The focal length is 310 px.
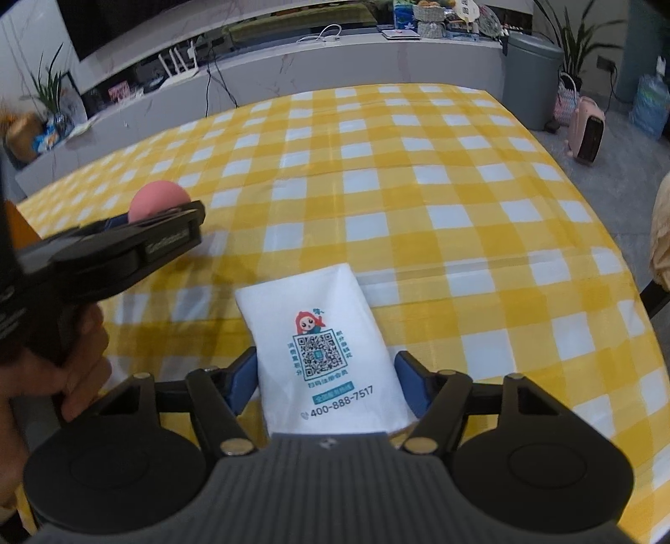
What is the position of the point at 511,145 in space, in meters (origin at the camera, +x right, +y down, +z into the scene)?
(0.179, -0.134, 0.253)

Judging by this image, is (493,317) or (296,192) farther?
(296,192)

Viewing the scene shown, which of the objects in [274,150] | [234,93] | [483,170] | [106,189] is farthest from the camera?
[234,93]

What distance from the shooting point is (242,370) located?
0.11 meters

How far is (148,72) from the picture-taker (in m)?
1.12

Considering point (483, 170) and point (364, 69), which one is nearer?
point (483, 170)

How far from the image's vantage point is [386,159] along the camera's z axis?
258 mm

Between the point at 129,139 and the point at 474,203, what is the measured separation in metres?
1.62

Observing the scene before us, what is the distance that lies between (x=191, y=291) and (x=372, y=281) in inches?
4.79

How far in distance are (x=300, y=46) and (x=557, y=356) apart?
1351mm

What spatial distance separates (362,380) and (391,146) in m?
0.23

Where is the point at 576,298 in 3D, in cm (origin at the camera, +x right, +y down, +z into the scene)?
(15.4, 1.1, 15.2)

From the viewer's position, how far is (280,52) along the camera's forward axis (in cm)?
100.2

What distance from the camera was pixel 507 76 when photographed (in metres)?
0.90

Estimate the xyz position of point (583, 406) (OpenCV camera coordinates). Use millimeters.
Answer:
(135, 67, 116)

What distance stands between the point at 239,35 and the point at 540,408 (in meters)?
1.64

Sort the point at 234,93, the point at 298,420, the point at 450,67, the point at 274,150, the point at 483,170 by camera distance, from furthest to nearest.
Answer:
the point at 234,93 > the point at 450,67 > the point at 274,150 > the point at 483,170 > the point at 298,420

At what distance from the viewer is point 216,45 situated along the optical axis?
107.4 cm

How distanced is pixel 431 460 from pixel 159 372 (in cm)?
17.4

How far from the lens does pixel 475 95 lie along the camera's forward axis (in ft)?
1.09

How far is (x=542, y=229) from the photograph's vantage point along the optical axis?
186 millimetres

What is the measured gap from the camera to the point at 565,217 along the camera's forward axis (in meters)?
0.19

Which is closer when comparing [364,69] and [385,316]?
[385,316]
